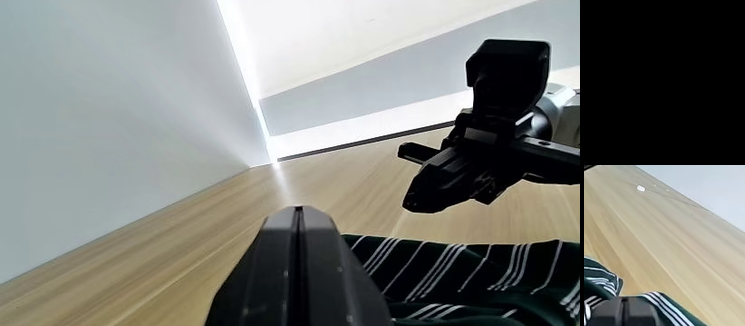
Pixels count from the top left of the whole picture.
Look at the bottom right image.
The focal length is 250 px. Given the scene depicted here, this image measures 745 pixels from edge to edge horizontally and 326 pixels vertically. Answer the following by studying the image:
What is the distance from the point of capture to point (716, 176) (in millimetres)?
807

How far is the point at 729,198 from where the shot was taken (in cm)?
78.5

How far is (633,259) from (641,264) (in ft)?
0.051

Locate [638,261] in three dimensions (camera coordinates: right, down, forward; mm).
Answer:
(-38, 24, 377)

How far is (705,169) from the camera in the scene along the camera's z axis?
2.712 ft

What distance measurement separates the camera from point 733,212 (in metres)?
0.778

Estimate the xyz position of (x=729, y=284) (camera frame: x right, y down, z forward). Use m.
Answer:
(0.104, 0.066, 0.441)

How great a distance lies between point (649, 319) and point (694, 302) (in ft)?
0.897

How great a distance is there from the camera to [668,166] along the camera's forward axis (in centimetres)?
90.5

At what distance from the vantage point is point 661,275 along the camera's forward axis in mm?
367

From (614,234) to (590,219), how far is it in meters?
0.059

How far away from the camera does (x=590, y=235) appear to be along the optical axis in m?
0.392

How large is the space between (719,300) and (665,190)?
628 mm

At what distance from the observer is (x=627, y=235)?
0.454 meters

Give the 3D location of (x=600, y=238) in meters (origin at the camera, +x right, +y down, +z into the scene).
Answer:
(-0.103, -0.014, 0.397)

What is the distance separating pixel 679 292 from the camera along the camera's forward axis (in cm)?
34.5
